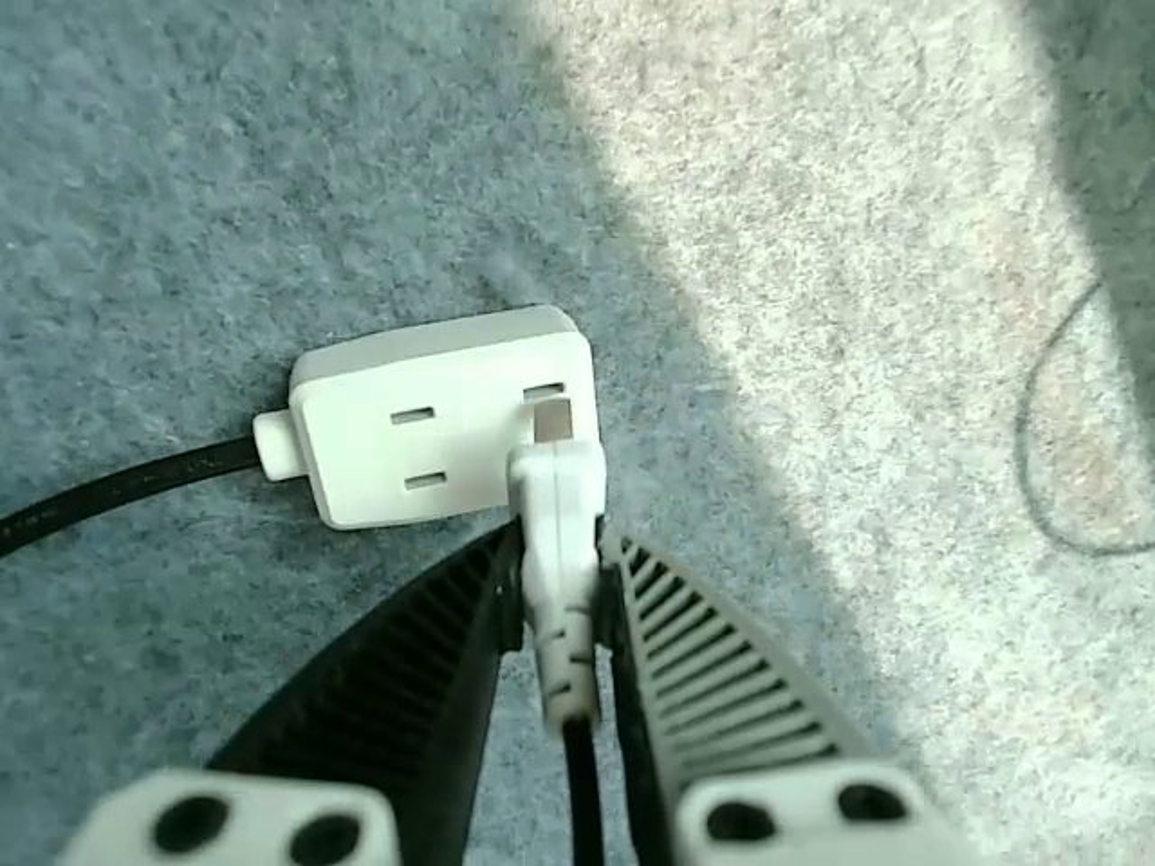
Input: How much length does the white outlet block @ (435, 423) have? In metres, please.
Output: It comes to about 0.058 meters.
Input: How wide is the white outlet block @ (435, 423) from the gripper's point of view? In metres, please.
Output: About 0.034 meters across.
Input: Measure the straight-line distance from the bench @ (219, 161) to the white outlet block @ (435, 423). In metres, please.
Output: About 0.053 meters, straight-line.
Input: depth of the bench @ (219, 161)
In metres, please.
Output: I'd estimate 0.129 meters.
